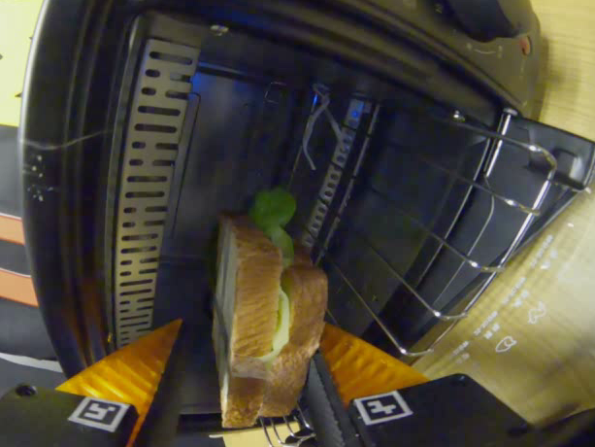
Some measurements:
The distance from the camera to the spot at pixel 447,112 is 0.108 metres.
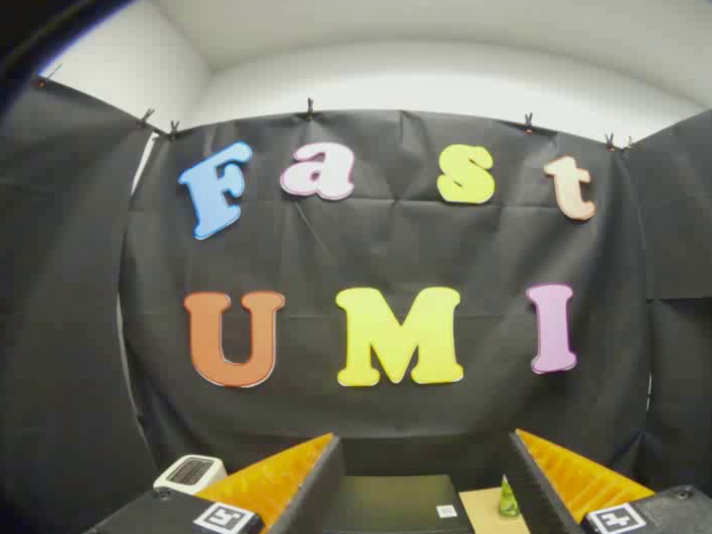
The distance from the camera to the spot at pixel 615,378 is 0.736 metres.
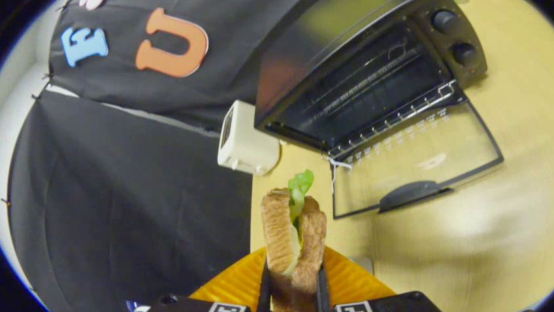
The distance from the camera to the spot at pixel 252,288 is 0.082 metres.
